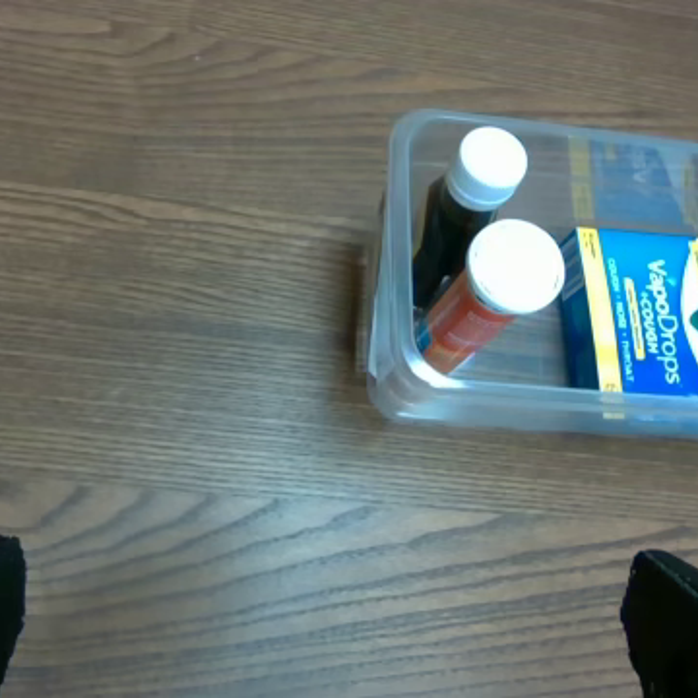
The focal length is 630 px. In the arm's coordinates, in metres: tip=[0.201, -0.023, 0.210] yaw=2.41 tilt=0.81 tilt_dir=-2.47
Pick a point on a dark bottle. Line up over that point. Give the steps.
Dark bottle: at (481, 181)
Spot straight below the gripper: (239, 570)
Offset right in the picture ~ 0.084 m
Offset up in the picture ~ 0.151 m
Picture right, in the arm's axes = (cos(yaw), sin(yaw)) = (cos(2.41), sin(2.41)) = (-0.744, 0.668)
Picture up, in the arm's axes = (-sin(yaw), cos(yaw)) = (-0.668, -0.744)
Move = offset right * picture right + offset up * picture up = 0.084 * (-0.744, 0.668) + 0.151 * (-0.668, -0.744) = (-0.163, -0.056) m
New position = tip + move = (0.201, -0.023) + (-0.163, -0.056) = (0.038, -0.079) m
Distance to move = sqrt((-0.163)**2 + (-0.056)**2) = 0.172 m
Lined up before moving (within 0.02 m)? 0.172 >= 0.02, so no
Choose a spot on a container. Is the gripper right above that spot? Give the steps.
Container: at (611, 181)
Spot straight below the gripper: (239, 570)
Offset right in the picture ~ 0.176 m
Offset up in the picture ~ 0.192 m
Picture right, in the arm's axes = (cos(yaw), sin(yaw)) = (cos(2.41), sin(2.41)) = (-0.744, 0.668)
Picture up, in the arm's axes = (-sin(yaw), cos(yaw)) = (-0.668, -0.744)
Move = offset right * picture right + offset up * picture up = 0.176 * (-0.744, 0.668) + 0.192 * (-0.668, -0.744) = (-0.259, -0.025) m
New position = tip + move = (0.201, -0.023) + (-0.259, -0.025) = (-0.058, -0.048) m
Distance to move = sqrt((-0.259)**2 + (-0.025)**2) = 0.260 m
Lined up (within 0.02 m)? 0.260 >= 0.02, so no
